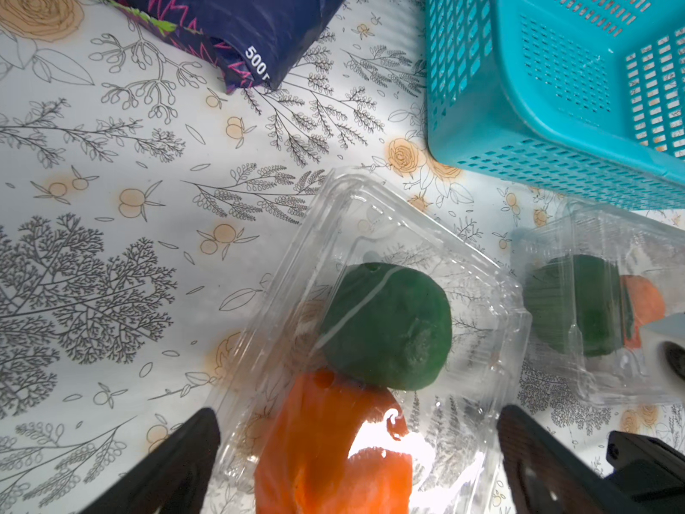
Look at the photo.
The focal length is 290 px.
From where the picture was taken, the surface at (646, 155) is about 15 cm away.
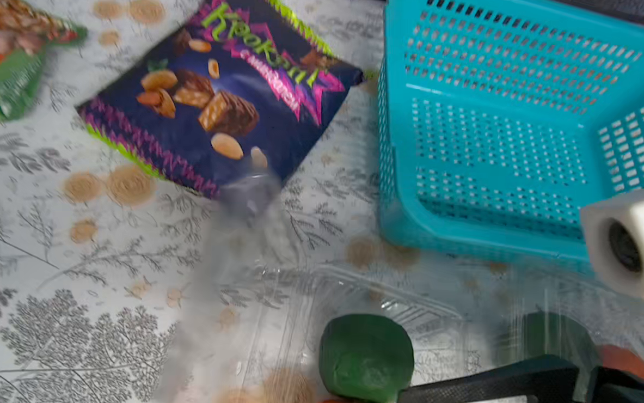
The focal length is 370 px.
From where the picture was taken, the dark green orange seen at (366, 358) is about 25 cm away.
